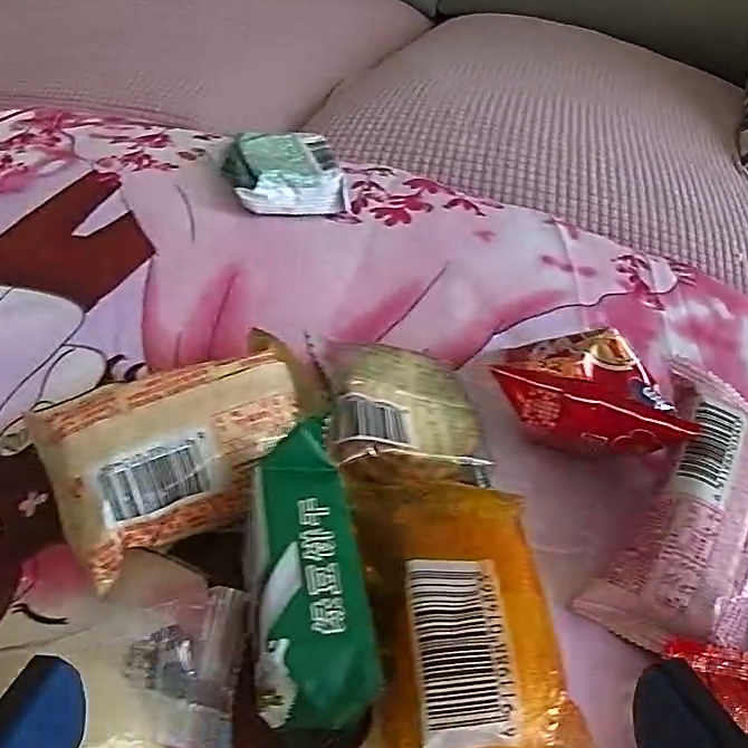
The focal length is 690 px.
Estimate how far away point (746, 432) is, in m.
0.211
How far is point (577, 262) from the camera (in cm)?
33.9
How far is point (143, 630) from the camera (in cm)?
15.6
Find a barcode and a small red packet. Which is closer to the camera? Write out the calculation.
Barcode: at (466, 689), depth ≈ 15.4 cm
Small red packet: at (577, 392), depth ≈ 22.1 cm
Depths: 15.4 < 22.1
Answer: barcode
